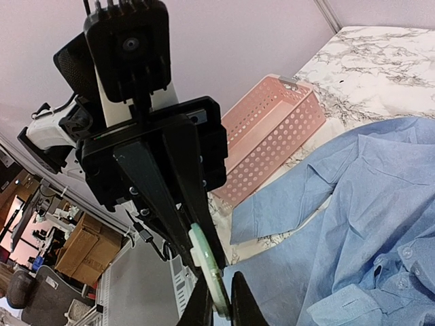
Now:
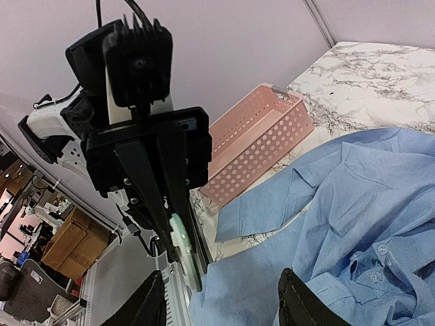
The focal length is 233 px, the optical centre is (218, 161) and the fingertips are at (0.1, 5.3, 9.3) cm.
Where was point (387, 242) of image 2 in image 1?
[412, 244]
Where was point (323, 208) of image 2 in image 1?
[342, 207]
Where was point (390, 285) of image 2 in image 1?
[417, 292]
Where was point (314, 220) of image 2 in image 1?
[333, 220]
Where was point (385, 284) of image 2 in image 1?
[411, 291]
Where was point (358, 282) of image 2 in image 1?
[383, 290]
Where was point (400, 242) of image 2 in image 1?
[425, 244]
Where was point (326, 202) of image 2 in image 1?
[345, 200]
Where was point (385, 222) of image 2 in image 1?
[408, 222]
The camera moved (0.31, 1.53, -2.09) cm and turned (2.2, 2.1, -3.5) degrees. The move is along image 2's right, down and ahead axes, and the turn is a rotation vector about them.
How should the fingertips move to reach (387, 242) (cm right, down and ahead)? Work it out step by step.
In image 1: (412, 244)
Lens distortion: too large to triangulate
Estimated depth ≈ 18.4 cm
Right of the camera ≈ 17.3 cm
Down from the camera ≈ 8.2 cm
Offset = (right, down, depth) - fingertips = (17.3, 8.2, 18.4) - (0.1, 5.3, 9.3) = (17.2, 2.9, 9.1) cm
Between the fingers? no
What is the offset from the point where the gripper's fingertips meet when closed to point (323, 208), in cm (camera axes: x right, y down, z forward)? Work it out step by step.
In image 1: (342, 207)
Lens distortion: too large to triangulate
Estimated depth ≈ 29.6 cm
Right of the camera ≈ 14.5 cm
Down from the camera ≈ 6.5 cm
Offset = (right, down, depth) - fingertips = (14.5, 6.5, 29.6) - (0.1, 5.3, 9.3) = (14.4, 1.2, 20.3) cm
Between the fingers? no
